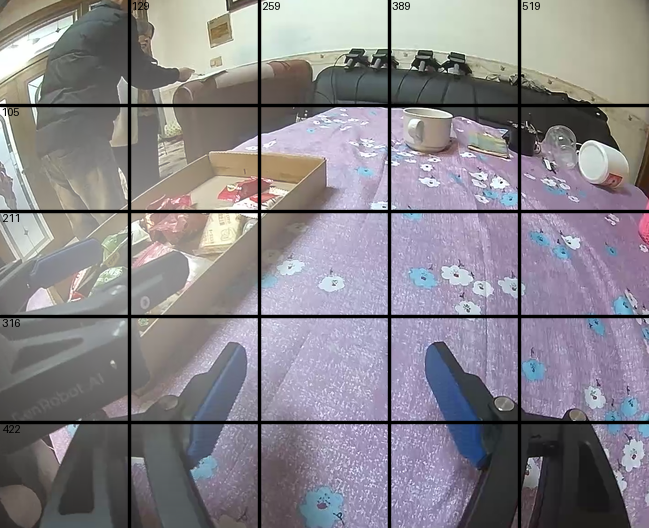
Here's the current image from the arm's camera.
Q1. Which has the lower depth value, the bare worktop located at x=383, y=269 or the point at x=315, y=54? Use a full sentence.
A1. Looking at the bare worktop located at x=383, y=269 and the point at x=315, y=54, what sits nearer the lens is the bare worktop located at x=383, y=269.

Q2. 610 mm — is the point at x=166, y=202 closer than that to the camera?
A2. yep

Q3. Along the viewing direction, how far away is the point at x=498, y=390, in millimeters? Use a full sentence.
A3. In camera coordinates, the point at x=498, y=390 has a depth of 132 mm.

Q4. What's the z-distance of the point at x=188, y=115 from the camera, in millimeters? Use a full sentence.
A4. By my estimate, the point at x=188, y=115 is 1117 mm from the camera.

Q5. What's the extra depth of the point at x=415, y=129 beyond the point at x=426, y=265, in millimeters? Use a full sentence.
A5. Behind the point at x=426, y=265, at a greater camera distance, sits the point at x=415, y=129, by 155 mm.

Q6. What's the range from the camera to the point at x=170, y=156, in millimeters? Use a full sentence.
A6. From the lens, the point at x=170, y=156 is about 1879 mm away.

